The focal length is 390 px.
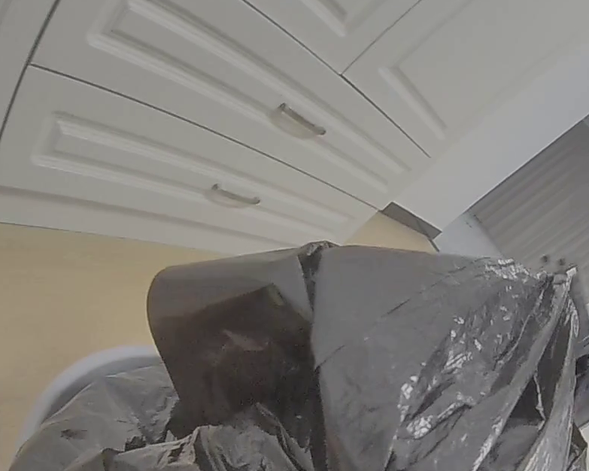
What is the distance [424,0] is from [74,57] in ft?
1.617

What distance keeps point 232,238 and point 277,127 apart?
28.5cm

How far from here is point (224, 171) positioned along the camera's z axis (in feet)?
2.323

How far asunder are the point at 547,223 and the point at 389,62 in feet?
18.601

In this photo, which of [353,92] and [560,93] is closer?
[353,92]

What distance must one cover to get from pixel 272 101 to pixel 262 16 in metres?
0.142

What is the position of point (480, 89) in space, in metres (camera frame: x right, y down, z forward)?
(0.376, -0.331, 0.780)

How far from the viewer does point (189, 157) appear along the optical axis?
653 mm

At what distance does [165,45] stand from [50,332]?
1.312 ft

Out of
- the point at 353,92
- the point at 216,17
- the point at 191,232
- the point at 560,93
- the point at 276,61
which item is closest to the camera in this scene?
the point at 216,17

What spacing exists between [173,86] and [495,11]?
1.805 feet

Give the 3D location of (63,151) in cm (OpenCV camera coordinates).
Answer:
(-32.5, -13.0, 54.0)

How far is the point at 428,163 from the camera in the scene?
927mm

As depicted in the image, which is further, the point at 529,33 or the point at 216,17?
the point at 529,33

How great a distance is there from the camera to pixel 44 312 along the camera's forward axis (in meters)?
0.517

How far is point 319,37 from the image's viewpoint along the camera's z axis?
575 millimetres

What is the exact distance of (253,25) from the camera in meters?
0.523

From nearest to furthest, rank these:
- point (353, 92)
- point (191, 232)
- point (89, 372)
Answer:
1. point (89, 372)
2. point (353, 92)
3. point (191, 232)

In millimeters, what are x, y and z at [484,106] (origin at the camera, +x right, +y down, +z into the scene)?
(410, -312, 830)

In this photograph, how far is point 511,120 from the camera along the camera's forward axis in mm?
1920

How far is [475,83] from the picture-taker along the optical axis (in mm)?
761

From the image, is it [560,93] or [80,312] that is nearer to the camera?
[80,312]

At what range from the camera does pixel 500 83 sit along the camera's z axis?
785 mm
